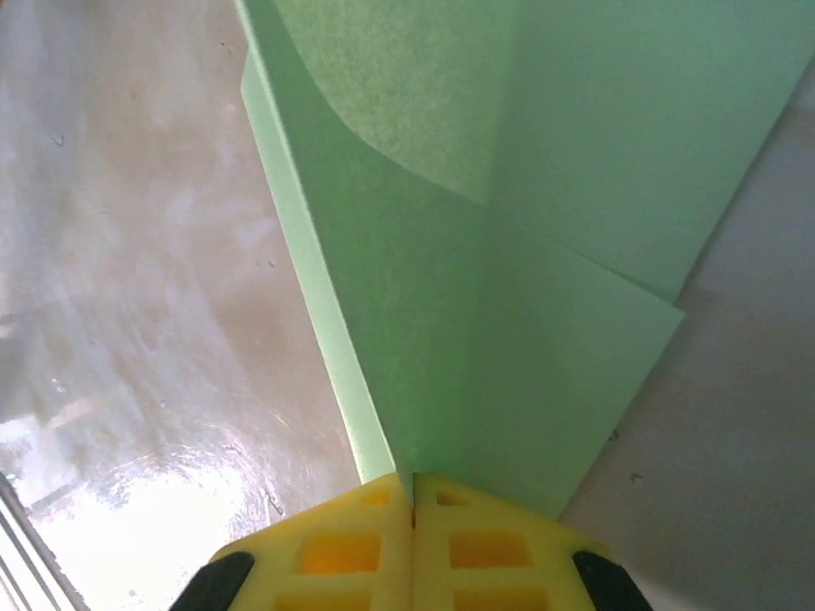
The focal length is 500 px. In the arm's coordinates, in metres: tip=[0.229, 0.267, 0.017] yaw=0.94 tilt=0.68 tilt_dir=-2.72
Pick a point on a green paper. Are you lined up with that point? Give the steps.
Green paper: at (479, 228)
Spot straight below the gripper: (430, 485)
Offset right in the image ~ 0.010 m
Offset up in the image ~ 0.051 m
Image right, in the arm's axes = (cos(yaw), sin(yaw)) = (cos(0.94), sin(0.94)) = (0.590, 0.808)
Image up, in the arm's axes = (-sin(yaw), cos(yaw)) = (-0.808, 0.590)
Move = offset right * image right + offset up * image up = 0.010 * (0.590, 0.808) + 0.051 * (-0.808, 0.590) = (-0.035, 0.038) m
New position = tip + move = (0.229, 0.267) + (-0.035, 0.038) = (0.194, 0.305) m
Length of the move = sqrt((-0.035)**2 + 0.038**2) = 0.052 m
Lined up (within 0.02 m)? 0.052 >= 0.02, so no
